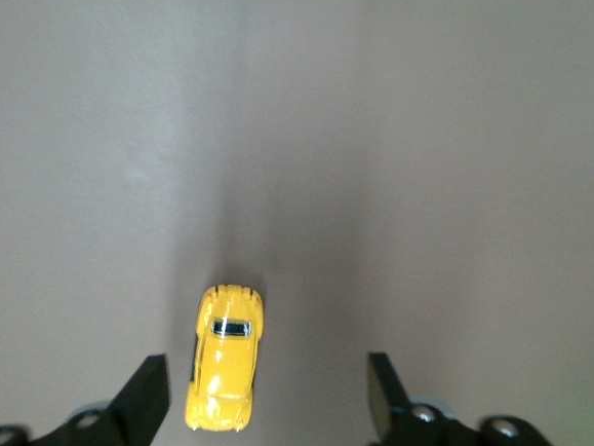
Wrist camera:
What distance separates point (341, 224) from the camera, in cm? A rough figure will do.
32
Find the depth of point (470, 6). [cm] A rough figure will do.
31
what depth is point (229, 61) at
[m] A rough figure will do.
0.28
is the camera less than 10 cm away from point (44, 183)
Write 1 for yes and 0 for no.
0
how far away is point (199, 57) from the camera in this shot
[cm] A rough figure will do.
28
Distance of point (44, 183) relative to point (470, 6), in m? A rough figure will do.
0.34
